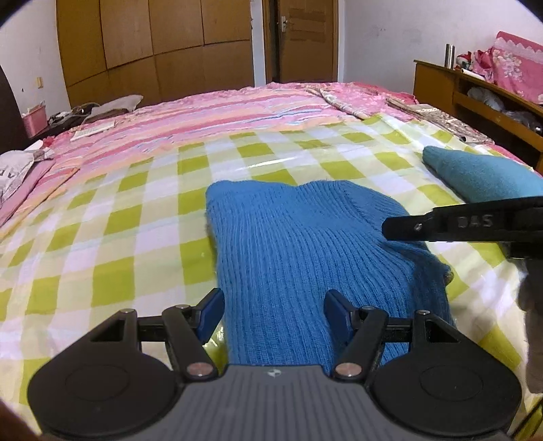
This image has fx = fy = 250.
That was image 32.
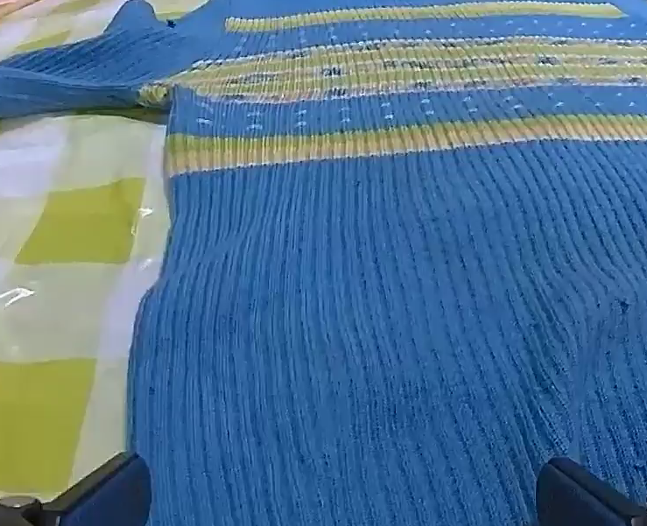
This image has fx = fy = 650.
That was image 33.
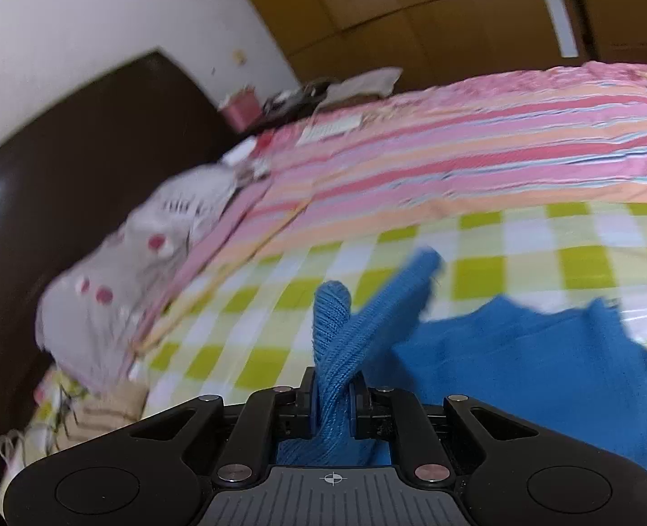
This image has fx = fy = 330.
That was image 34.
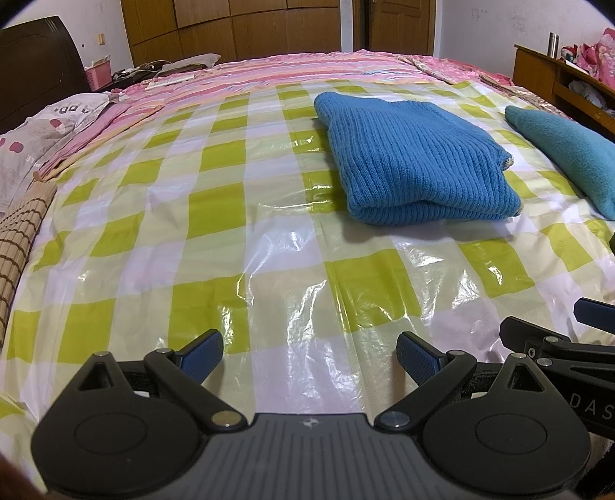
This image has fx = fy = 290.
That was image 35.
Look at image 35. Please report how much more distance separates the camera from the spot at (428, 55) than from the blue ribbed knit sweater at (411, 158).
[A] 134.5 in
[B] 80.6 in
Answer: [B]
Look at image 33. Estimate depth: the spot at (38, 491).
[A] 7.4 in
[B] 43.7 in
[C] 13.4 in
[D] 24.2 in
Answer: [A]
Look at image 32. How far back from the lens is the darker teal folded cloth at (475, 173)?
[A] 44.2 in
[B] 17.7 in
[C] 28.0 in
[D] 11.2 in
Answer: [D]
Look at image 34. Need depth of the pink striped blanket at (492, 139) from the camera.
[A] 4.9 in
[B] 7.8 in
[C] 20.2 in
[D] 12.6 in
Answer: [C]
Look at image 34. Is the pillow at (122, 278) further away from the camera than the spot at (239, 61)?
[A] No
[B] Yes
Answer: [A]
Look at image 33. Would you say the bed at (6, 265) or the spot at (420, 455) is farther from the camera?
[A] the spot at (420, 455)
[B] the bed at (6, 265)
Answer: [B]
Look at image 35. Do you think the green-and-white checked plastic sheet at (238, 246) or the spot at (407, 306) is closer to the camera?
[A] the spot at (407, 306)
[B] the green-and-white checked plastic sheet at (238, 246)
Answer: [A]
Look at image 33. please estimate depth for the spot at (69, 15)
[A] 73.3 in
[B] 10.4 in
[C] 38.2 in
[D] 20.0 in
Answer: [D]
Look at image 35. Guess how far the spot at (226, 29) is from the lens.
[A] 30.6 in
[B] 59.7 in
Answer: [B]
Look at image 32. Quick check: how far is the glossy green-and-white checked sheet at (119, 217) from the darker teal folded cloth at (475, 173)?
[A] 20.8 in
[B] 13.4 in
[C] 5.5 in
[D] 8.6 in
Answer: [A]
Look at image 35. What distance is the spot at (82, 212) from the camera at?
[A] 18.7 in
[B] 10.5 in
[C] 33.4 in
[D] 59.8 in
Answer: [B]
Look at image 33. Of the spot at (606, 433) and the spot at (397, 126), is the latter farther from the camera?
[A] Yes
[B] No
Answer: [A]
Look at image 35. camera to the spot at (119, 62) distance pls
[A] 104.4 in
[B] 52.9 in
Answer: [B]
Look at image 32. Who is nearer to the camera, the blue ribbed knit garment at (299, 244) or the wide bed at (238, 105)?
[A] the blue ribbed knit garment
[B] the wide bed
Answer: [A]
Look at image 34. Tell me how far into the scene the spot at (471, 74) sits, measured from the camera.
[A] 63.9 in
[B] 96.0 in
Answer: [A]
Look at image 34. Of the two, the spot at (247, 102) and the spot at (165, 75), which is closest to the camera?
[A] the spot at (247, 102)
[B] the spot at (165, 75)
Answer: [B]
